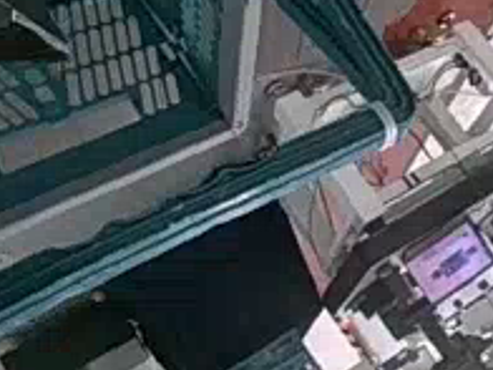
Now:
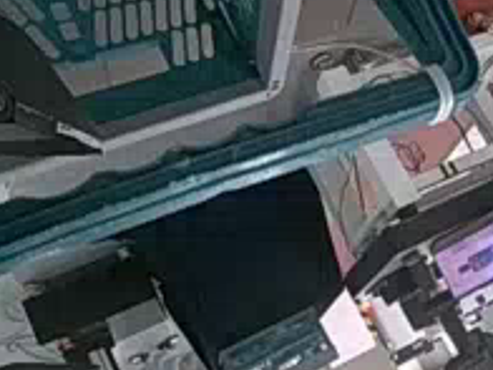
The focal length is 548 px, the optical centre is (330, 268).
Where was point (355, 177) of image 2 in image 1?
[321, 197]
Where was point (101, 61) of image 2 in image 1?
[77, 118]
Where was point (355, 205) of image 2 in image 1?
[324, 224]
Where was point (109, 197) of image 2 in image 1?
[115, 242]
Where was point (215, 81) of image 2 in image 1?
[183, 126]
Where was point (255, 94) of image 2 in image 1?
[222, 133]
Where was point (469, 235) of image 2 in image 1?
[437, 241]
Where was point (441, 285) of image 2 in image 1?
[417, 293]
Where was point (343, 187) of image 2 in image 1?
[311, 208]
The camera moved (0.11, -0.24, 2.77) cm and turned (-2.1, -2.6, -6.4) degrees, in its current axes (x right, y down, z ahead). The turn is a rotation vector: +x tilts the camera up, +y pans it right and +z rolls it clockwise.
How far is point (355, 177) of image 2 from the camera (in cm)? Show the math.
Same point in image 1: (321, 197)
Lens distortion: small
Corrected for the turn = (321, 197) rotated by (2.1, 2.6, 6.4) degrees = (355, 177)
Disparity in x = 355 - 355 = 0 px, too small to triangulate
Estimated depth: about 209.2 cm
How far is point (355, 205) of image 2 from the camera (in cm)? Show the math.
Same point in image 1: (324, 224)
Lens distortion: small
Corrected for the turn = (324, 224) rotated by (2.1, 2.6, 6.4) degrees = (355, 205)
Disparity in x = 355 - 355 = 0 px, too small to triangulate
Estimated depth: about 214.4 cm
